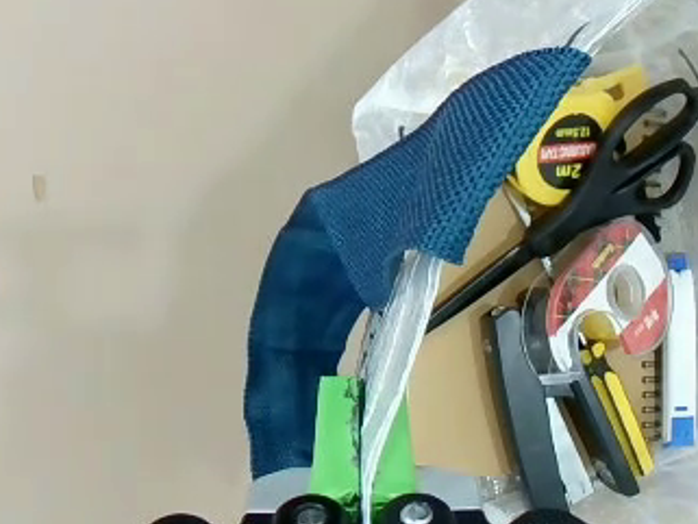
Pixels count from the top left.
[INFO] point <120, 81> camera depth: 37.4 centimeters
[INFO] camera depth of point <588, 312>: 34.4 centimeters
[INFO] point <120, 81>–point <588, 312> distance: 25.0 centimeters
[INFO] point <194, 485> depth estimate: 37.4 centimeters
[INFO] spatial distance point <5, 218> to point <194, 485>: 16.1 centimeters
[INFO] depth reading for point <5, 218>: 36.3 centimeters
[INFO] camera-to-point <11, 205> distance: 36.3 centimeters
